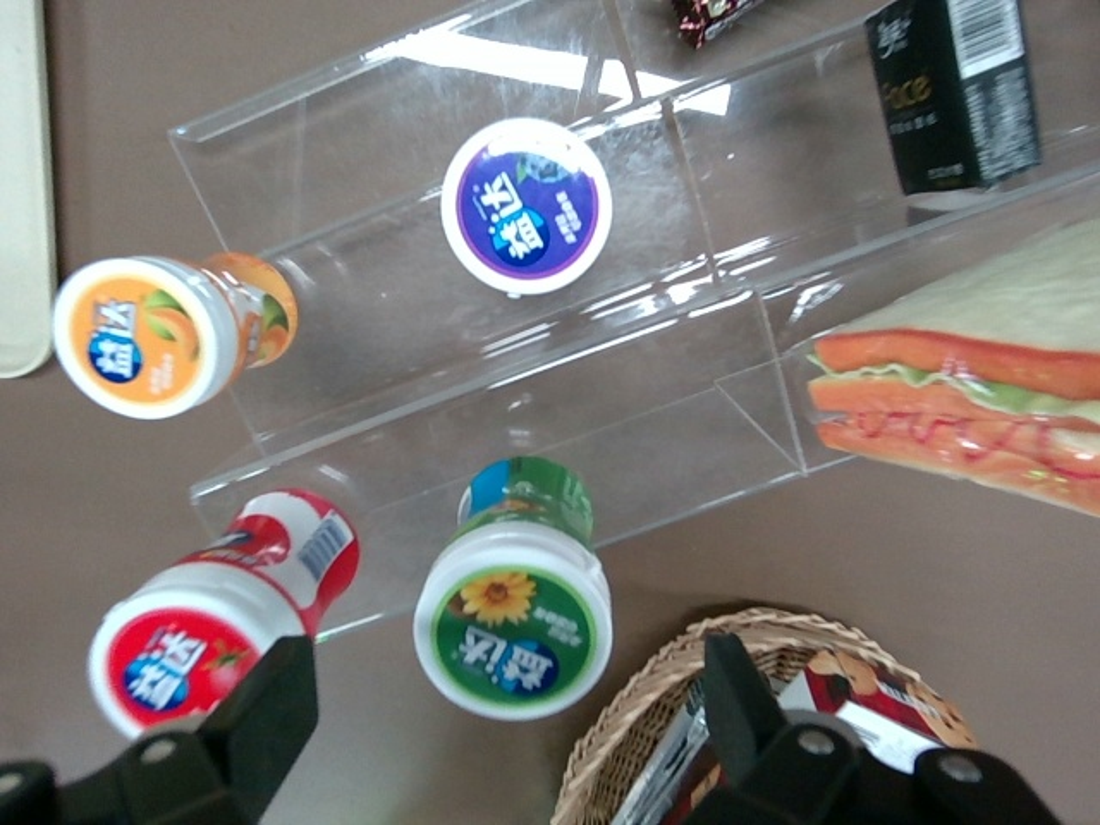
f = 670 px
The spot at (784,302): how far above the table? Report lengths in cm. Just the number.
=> 14.4
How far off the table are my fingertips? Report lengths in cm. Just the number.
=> 25.4
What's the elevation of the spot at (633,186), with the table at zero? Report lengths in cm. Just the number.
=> 0.0
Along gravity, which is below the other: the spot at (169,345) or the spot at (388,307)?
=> spot at (388,307)
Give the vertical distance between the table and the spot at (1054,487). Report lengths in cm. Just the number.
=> 22.6
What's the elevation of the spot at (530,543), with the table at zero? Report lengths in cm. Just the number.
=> 22.6
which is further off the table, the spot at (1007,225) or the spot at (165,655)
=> spot at (165,655)
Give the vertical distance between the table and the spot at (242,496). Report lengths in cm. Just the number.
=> 14.7
